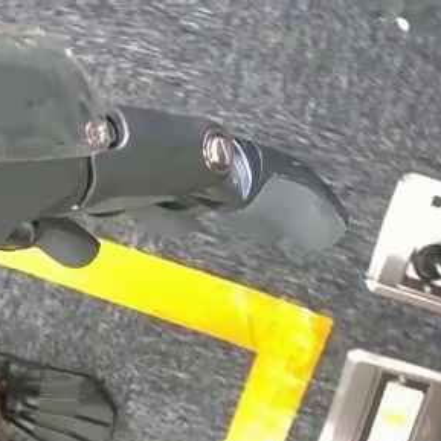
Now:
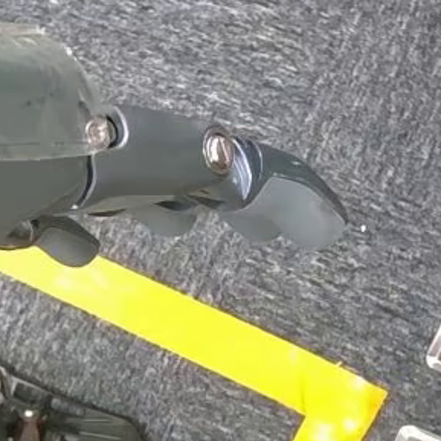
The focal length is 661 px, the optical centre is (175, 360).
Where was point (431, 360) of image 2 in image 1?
[371, 284]
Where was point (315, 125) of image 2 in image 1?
[235, 66]
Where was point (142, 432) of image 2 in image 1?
[101, 387]
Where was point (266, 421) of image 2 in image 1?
[220, 362]
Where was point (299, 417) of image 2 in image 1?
[252, 354]
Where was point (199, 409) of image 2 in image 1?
[154, 358]
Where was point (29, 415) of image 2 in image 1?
out of view
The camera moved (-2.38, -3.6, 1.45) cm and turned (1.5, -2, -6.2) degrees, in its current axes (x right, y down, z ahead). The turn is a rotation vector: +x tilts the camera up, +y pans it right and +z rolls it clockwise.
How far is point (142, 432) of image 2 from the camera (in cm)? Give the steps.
Match in image 1: (101, 387)
Lens distortion: small
Without the rotation = (101, 387) rotated by (-1.5, 2, 6.2) degrees = (121, 397)
Shift in y = 397 - 432 = -35 px
Pixels from centre = 397 - 360 = 37 px
Depth = (focal length * move down - pixels from centre * move ahead) / shift = (661 * (-3.6) - 37 * 1.45) / (-35) = (-2379.6 - 53.65) / (-35) = -2433.25 / (-35) = 69.5 cm
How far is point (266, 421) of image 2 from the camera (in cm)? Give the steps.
Match in image 1: (220, 362)
Lens distortion: small
Without the rotation = (220, 362) rotated by (-1.5, 2, 6.2) degrees = (242, 385)
Shift in y = 385 - 421 = -36 px
Pixels from centre = 385 - 360 = 25 px
Depth = (focal length * move down - pixels from centre * move ahead) / shift = (661 * (-3.6) - 25 * 1.45) / (-36) = (-2379.6 - 36.25) / (-36) = -2415.85 / (-36) = 67.1 cm
